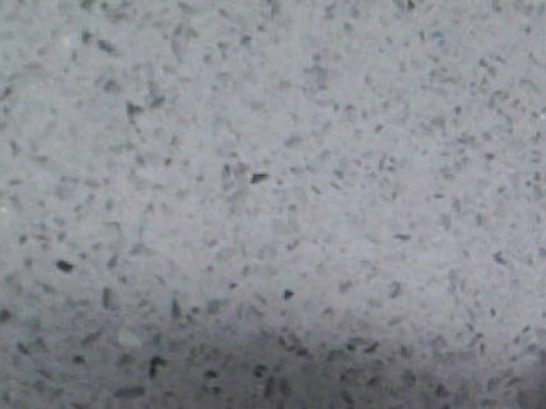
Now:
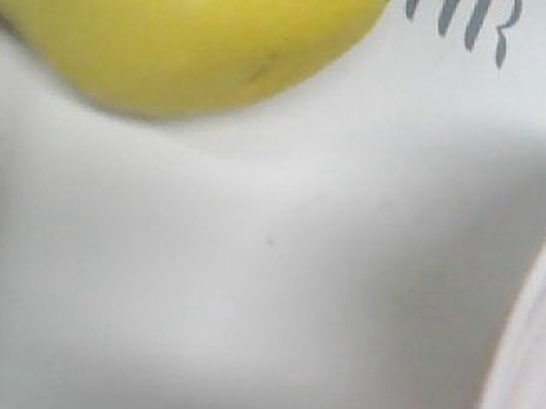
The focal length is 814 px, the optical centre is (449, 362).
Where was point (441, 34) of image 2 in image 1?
out of view
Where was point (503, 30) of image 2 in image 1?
out of view
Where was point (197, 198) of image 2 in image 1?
out of view
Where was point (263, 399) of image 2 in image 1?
out of view
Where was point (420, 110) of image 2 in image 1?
out of view
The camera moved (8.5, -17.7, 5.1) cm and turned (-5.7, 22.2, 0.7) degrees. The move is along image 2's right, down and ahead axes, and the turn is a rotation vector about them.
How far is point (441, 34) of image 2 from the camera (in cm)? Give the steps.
In image 1: out of view, so can't triangulate
Estimated depth ≈ 23.6 cm
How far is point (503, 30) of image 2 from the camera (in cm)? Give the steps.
In image 1: out of view, so can't triangulate
Estimated depth ≈ 25.2 cm
